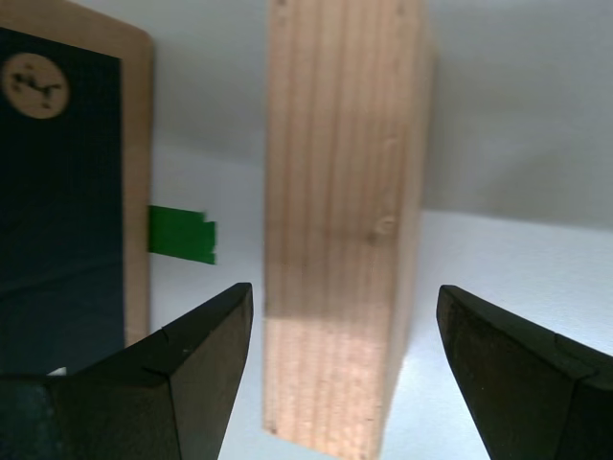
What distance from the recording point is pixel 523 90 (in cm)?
12.8

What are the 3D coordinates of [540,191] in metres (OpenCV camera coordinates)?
(0.081, -0.015, 0.132)

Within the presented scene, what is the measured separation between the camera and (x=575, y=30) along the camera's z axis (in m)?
0.120

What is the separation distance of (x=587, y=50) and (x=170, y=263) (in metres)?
0.197

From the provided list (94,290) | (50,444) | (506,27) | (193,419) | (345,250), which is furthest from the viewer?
(94,290)

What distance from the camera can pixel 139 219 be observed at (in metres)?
0.184

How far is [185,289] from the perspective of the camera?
19.8 cm

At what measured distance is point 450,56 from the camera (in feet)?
0.442

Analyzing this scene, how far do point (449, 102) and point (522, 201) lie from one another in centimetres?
4.5

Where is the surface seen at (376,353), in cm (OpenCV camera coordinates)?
(1.6, 3.1, 9.7)

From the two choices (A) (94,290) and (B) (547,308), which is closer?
(B) (547,308)

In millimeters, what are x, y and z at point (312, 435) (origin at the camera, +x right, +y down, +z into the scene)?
(0, 60, 109)

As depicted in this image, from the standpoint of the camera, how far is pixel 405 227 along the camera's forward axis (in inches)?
3.97

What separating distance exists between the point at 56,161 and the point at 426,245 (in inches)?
5.72

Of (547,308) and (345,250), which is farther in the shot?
(547,308)

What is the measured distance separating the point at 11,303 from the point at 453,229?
16.5 cm

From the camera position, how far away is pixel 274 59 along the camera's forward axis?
0.092m

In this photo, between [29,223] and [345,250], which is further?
[29,223]

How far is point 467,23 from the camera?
131 mm

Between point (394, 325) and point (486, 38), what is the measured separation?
0.105 metres

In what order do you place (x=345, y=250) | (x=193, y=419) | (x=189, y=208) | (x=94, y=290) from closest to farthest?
(x=193, y=419) → (x=345, y=250) → (x=94, y=290) → (x=189, y=208)

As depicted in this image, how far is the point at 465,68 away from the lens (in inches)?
5.26

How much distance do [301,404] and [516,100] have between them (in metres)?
0.124
